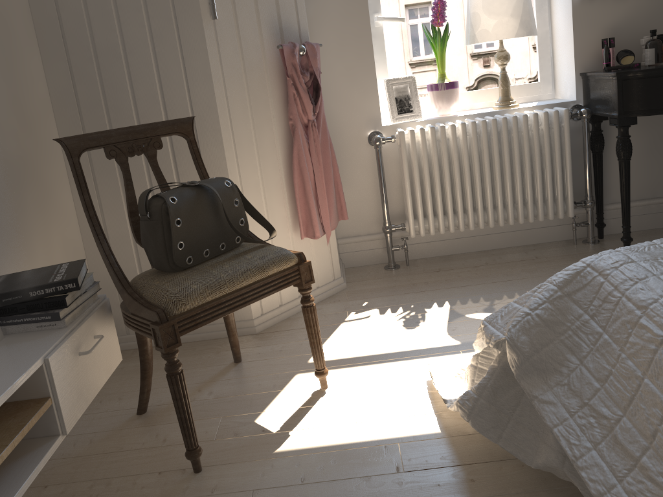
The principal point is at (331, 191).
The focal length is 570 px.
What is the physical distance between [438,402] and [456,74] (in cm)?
184

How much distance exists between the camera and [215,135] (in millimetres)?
2149

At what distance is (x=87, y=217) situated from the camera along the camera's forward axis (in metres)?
1.68

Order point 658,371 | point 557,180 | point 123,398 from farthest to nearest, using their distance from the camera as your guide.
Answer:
point 557,180, point 123,398, point 658,371

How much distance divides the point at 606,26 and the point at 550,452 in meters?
2.18

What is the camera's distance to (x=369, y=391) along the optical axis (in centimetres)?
176

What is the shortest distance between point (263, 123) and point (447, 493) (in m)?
1.47

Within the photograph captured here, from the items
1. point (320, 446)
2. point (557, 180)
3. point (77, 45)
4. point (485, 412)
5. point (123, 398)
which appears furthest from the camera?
point (557, 180)

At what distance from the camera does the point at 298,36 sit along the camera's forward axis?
2.39 m

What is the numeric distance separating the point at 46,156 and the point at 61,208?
20 centimetres

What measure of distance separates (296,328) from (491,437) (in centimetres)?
112

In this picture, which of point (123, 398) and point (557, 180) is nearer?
point (123, 398)

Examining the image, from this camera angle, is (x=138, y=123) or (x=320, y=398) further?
(x=138, y=123)

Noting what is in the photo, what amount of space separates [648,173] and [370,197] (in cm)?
139

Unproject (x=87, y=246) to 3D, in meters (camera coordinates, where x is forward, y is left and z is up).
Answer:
(2.23, 0.95, -0.22)

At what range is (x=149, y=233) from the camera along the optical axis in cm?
157

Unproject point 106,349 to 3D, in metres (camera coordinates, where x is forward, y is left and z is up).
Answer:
(1.56, 0.61, -0.43)

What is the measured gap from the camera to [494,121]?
2.63 metres

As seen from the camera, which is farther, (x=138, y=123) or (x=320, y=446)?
(x=138, y=123)

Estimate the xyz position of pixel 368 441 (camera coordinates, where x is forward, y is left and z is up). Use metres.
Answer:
(1.53, -0.10, -0.67)

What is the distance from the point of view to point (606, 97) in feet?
8.27

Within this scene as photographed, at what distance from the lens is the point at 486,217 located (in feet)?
9.04

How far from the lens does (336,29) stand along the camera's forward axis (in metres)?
2.70
